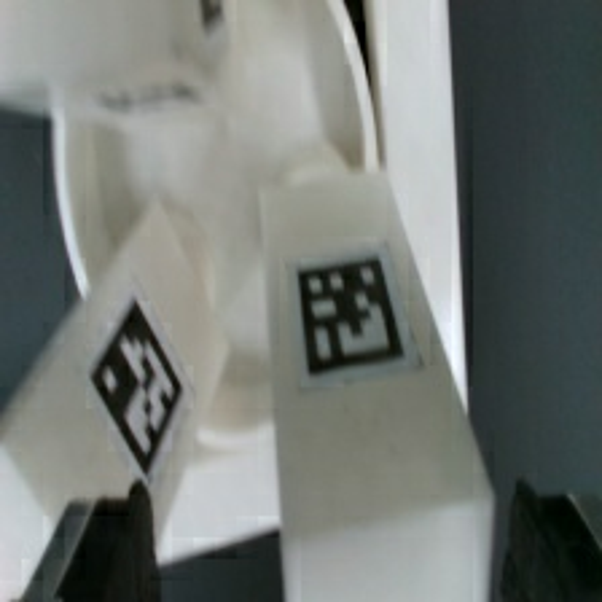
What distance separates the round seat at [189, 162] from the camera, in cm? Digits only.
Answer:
15.4
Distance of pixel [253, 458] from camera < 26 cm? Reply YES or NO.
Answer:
YES
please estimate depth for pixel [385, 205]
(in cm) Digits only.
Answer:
11.3
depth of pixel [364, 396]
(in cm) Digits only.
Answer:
8.3
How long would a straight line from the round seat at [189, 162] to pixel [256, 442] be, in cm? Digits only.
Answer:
6.2
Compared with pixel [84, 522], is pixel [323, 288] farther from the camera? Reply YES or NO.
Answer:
YES
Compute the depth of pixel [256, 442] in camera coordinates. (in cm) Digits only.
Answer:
15.5
